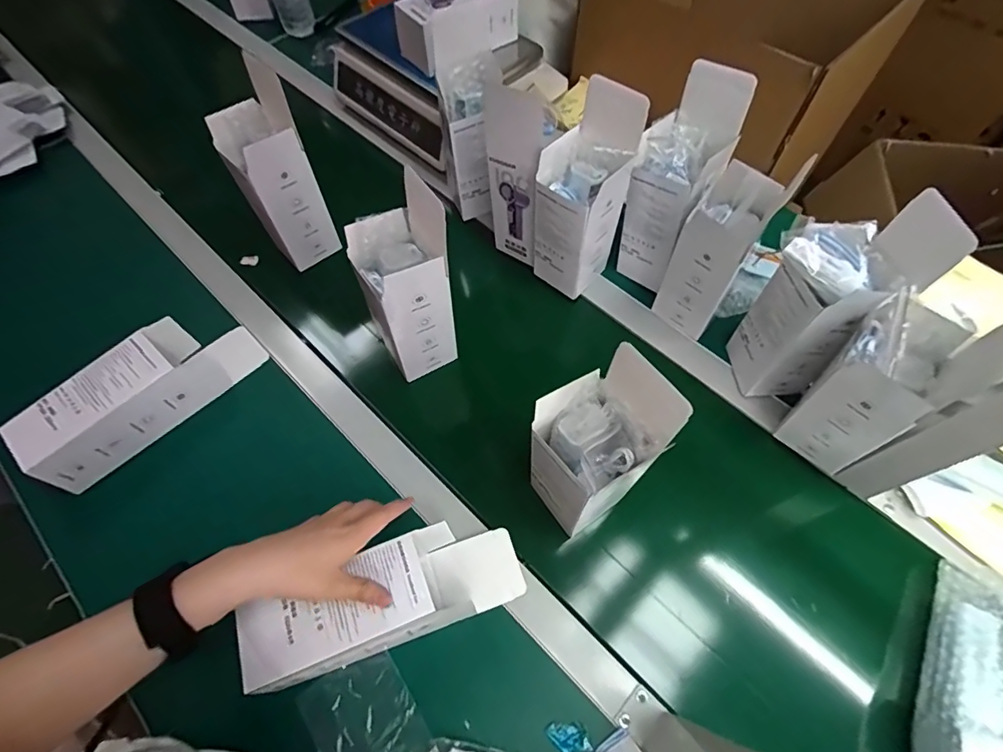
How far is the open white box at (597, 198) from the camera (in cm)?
57.1
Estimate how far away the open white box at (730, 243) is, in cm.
55.0
